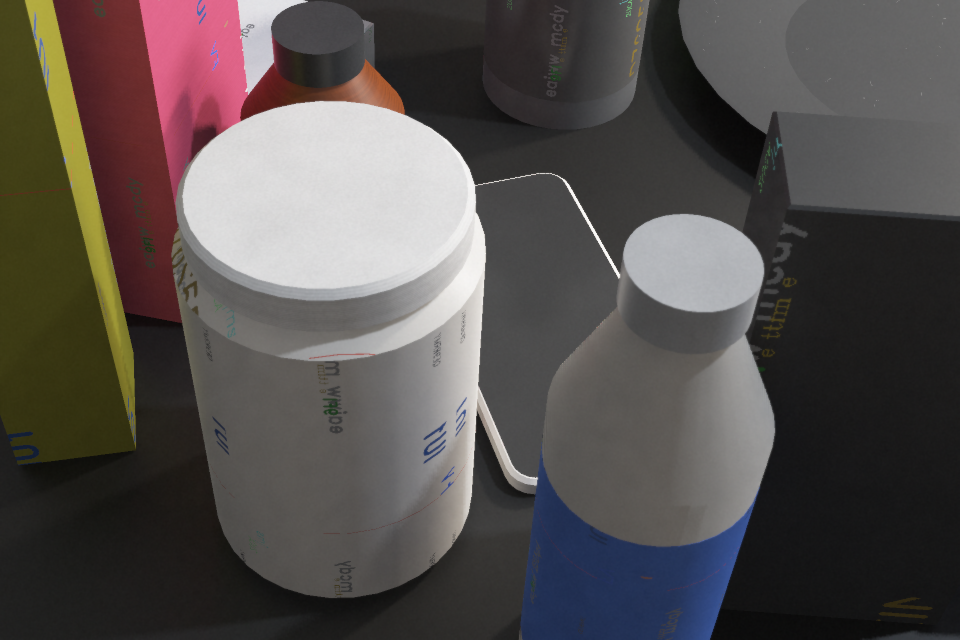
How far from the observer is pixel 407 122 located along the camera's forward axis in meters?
0.357

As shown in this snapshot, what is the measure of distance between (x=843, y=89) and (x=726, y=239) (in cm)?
34.3

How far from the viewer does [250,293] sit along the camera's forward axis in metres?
0.316

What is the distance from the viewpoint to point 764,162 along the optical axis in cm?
32.0

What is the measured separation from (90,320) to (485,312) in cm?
14.9

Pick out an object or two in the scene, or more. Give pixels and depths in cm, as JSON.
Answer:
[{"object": "bottle", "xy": [652, 446], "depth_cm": 29.2}, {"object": "box", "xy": [856, 370], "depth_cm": 32.8}]

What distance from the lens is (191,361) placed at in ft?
1.183

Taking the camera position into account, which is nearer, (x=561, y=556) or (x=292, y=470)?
(x=561, y=556)

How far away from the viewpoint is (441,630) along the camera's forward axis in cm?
40.4

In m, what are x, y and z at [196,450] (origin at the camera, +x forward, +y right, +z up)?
(0.447, -0.097, -0.045)

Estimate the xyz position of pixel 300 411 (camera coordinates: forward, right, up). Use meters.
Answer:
(0.338, -0.046, -0.024)

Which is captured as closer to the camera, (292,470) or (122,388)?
(292,470)

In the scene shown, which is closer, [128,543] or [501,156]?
[128,543]

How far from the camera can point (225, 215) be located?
12.94 inches

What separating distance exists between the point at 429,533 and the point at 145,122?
0.158 metres

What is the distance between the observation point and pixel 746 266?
27.9cm

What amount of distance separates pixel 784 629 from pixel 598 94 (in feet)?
0.830

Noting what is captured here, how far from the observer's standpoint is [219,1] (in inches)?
17.69
